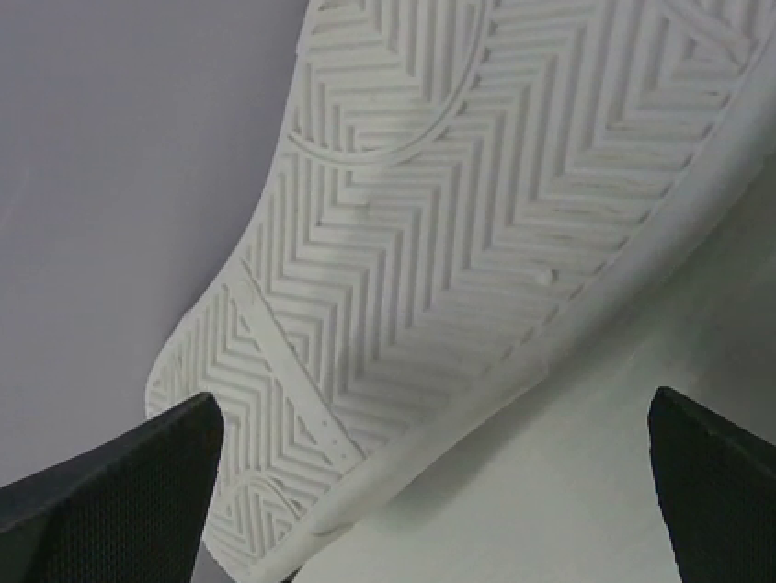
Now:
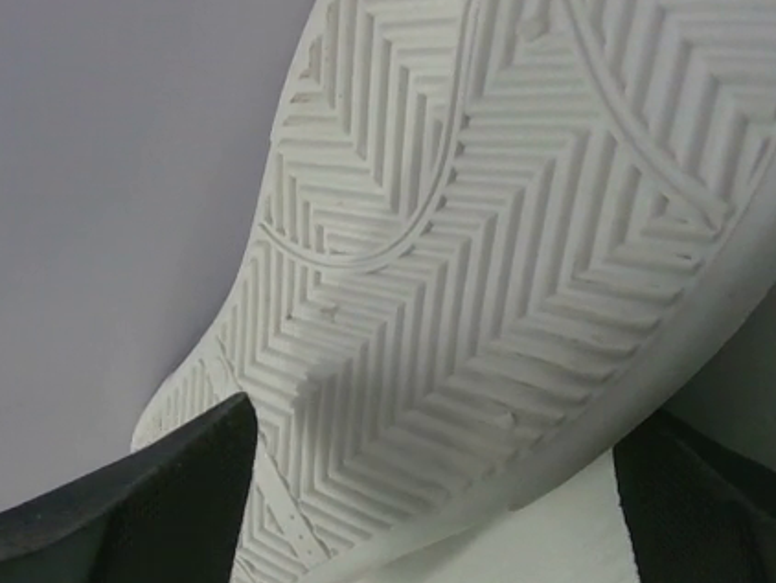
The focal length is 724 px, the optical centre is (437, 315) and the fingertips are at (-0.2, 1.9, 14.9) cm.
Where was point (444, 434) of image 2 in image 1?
[482, 306]
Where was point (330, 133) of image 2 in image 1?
[360, 34]
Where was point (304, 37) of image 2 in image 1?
out of view
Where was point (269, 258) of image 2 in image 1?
[297, 168]
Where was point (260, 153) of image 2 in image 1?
[286, 67]
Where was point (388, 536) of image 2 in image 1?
[426, 423]
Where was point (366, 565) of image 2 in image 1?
[402, 460]
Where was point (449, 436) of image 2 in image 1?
[487, 307]
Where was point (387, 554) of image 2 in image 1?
[423, 445]
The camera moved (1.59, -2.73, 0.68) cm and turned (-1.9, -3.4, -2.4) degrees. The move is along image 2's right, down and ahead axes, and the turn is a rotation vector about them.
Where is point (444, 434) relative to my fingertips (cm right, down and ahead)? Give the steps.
In image 1: (482, 306)
Lens distortion: small
Without the rotation = (482, 306) rotated by (1.9, 3.4, 2.4) degrees = (526, 285)
Disparity in y = 285 − 434 = -149 px
Pixels from centre = 285 − 315 = -30 px
Depth = (focal length × move down − pixels from centre × move ahead) / disparity = (724 × (-2.73) − (-30) × 0.68) / (-149) = (-1976.52 − (-20.4)) / (-149) = -1956.12 / (-149) = 13.1 cm
Right of the camera = (x − centre x) × depth / focal length = (444 − 437) × 13.1 / 724 = 0.1 cm
Down from the camera = (y − centre y) × depth / focal length = (434 − 315) × 13.1 / 724 = 2.2 cm
Offset = (right, down, depth) − fingertips = (0.1, 2.2, 13.1) − (-0.2, 1.9, 14.9) = (0.3, 0.3, -1.8) cm
Would closing now pinch that exact spot? maybe
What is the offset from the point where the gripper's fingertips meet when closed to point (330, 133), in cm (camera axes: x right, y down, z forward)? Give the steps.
In image 1: (360, 34)
Lens distortion: small
Without the rotation = (360, 34) rotated by (1.9, 3.4, 2.4) degrees = (415, 5)
Disparity in y = 5 − 133 = -128 px
Pixels from centre = 5 − 315 = -310 px
Depth = (focal length × move down − pixels from centre × move ahead) / disparity = (724 × (-2.73) − (-310) × 0.68) / (-128) = (-1976.52 − (-210.8)) / (-128) = -1765.72 / (-128) = 13.8 cm
Right of the camera = (x − centre x) × depth / focal length = (330 − 437) × 13.8 / 724 = -2.0 cm
Down from the camera = (y − centre y) × depth / focal length = (133 − 315) × 13.8 / 724 = -3.5 cm
Offset = (right, down, depth) − fingertips = (-2.0, -3.5, 13.8) − (-0.2, 1.9, 14.9) = (-1.8, -5.4, -1.1) cm
Would closing now pinch that exact spot? no
